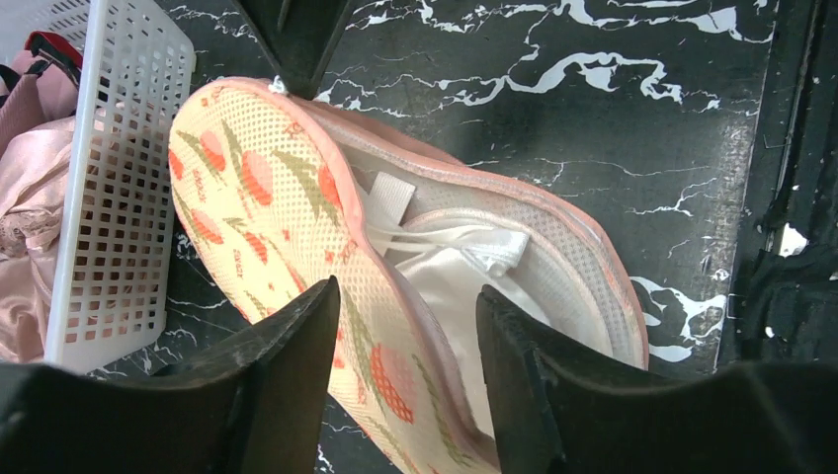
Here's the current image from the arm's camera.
Current distance from fingertips to the white basket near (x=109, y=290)?
Answer: About 0.274 m.
